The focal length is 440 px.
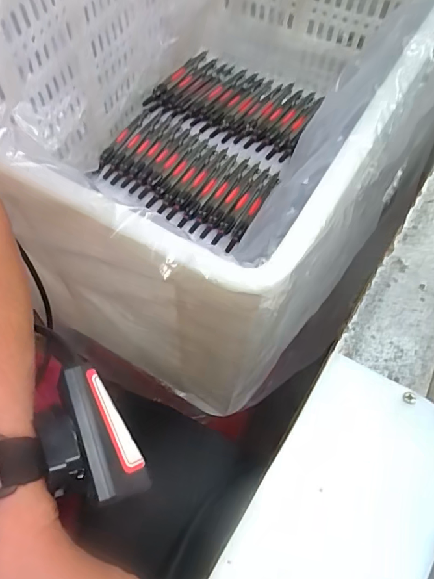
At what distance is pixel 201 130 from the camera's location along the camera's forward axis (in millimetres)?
602

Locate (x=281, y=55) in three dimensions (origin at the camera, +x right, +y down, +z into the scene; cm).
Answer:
(7.3, -28.8, 60.9)

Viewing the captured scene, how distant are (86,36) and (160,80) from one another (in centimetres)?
15.3

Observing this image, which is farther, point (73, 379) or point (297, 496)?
point (297, 496)

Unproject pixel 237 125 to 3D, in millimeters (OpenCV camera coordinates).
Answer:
(19, -205, 605)

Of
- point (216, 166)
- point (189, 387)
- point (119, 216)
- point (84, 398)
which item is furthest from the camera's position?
point (216, 166)

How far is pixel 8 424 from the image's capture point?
0.193m

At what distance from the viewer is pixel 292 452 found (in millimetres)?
256

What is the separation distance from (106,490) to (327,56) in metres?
0.574

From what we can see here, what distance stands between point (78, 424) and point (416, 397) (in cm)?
20.0

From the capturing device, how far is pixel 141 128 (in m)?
0.608

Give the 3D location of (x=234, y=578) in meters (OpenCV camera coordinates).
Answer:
(0.008, 0.154, 0.220)

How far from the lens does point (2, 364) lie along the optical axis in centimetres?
20.7

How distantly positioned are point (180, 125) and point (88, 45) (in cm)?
14.8

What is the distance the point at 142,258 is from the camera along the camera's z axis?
0.233 meters

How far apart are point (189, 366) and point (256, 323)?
0.120 meters

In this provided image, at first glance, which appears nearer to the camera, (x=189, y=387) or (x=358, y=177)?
(x=358, y=177)

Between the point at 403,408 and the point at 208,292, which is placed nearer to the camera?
the point at 208,292

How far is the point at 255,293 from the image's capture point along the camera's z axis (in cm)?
21.4

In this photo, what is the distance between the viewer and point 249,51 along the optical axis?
63.8 centimetres

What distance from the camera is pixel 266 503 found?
0.240 metres

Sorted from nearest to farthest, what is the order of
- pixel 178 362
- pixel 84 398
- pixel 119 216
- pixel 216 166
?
pixel 84 398 → pixel 119 216 → pixel 178 362 → pixel 216 166

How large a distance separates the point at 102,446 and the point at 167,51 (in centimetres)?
56.1
